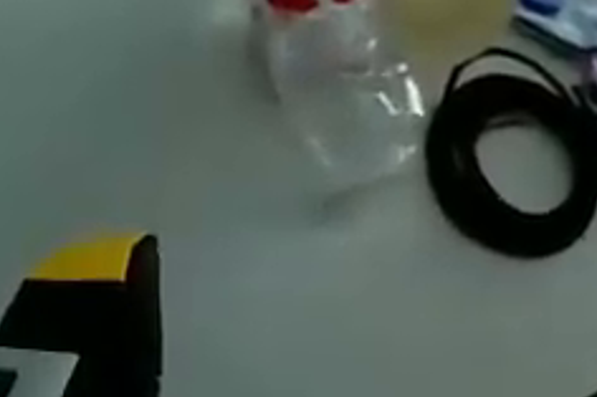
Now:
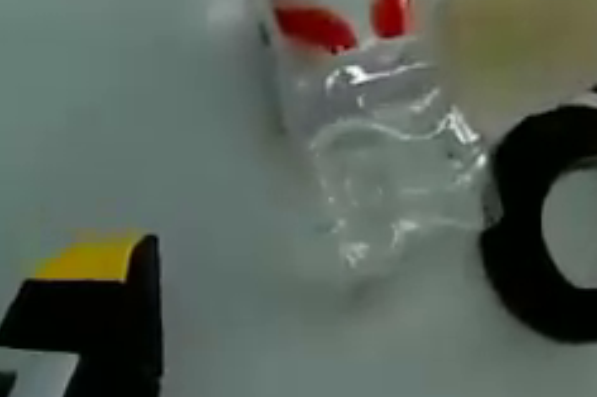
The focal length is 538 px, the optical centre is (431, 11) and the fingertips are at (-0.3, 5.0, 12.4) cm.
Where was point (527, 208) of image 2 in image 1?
[466, 147]
